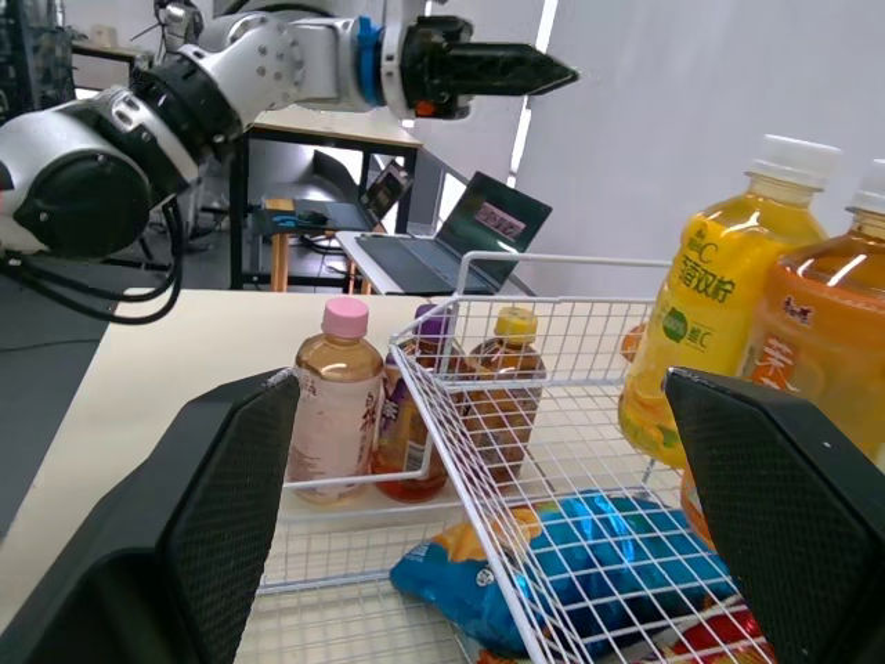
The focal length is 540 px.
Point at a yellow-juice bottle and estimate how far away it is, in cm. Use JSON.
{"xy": [701, 317], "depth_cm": 24.9}
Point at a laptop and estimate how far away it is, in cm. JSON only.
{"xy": [492, 217], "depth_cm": 123.1}
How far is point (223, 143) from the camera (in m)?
0.33
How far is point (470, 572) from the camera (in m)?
0.30
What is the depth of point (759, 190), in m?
0.24
